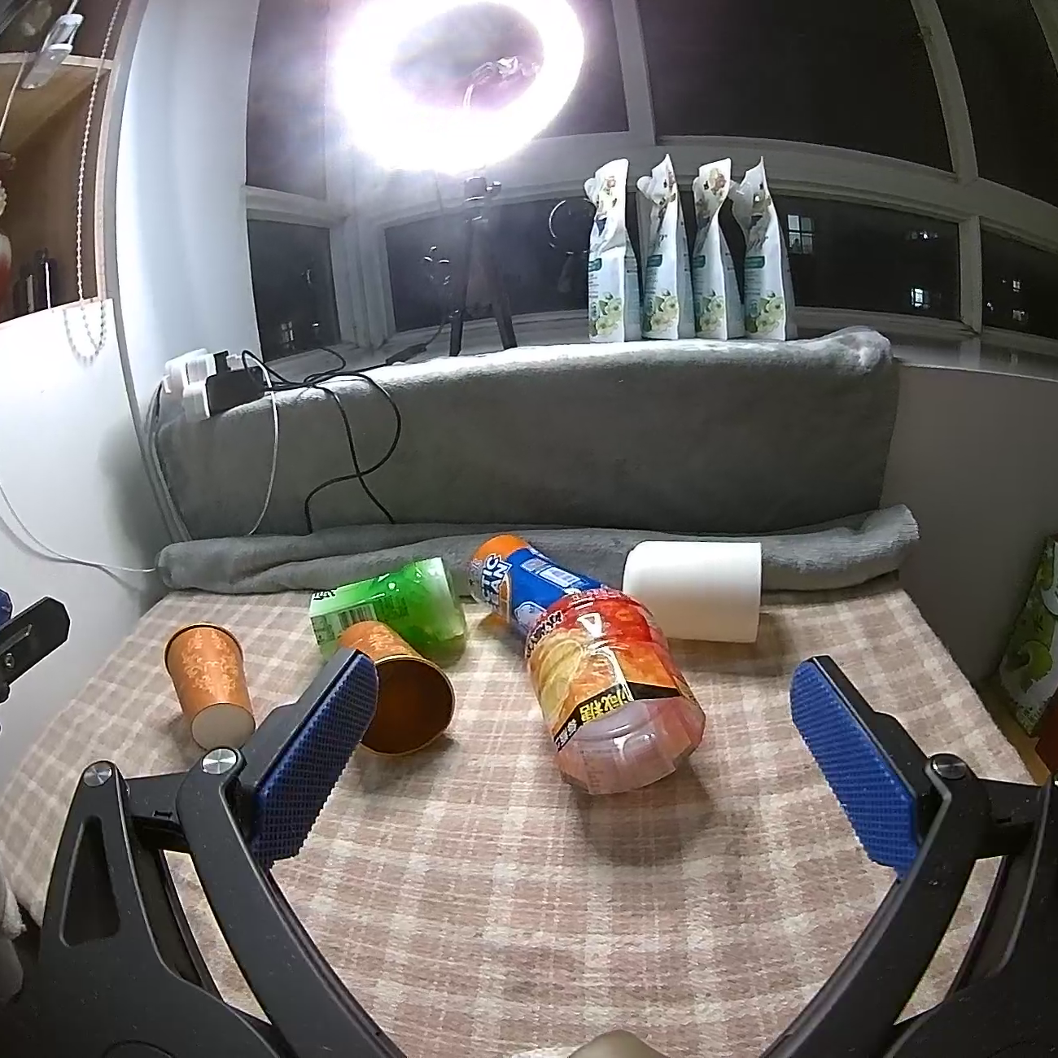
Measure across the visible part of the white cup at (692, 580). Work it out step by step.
Physical span ~ 7.2 cm
Endpoints: (691, 639), (694, 540)
Span in the image = sqrt((694 - 691)**2 + (639 - 540)**2) = 99 px
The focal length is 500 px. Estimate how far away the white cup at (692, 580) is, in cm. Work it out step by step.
Distance = focal length * physical span / span in the image = 500 * 7.2 / 99 = 36.4 cm
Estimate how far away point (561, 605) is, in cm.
29.3
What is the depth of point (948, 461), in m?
0.41
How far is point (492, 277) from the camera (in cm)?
47.9
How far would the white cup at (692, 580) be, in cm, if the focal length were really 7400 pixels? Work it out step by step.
Distance = focal length * physical span / span in the image = 7400 * 7.2 / 99 = 538.2 cm
